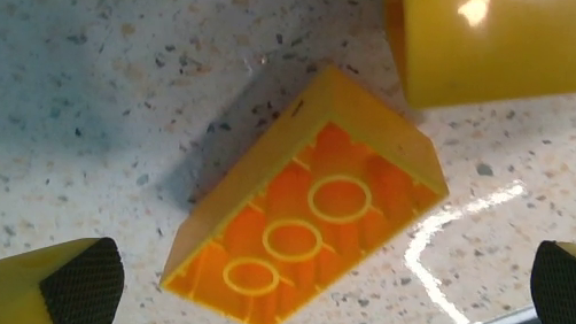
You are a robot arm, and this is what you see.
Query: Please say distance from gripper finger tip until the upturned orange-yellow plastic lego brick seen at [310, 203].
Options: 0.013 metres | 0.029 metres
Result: 0.013 metres
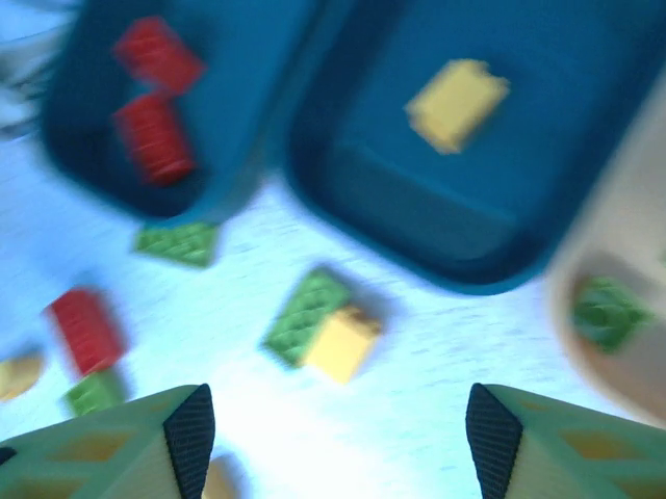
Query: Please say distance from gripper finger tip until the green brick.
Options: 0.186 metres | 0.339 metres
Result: 0.186 metres
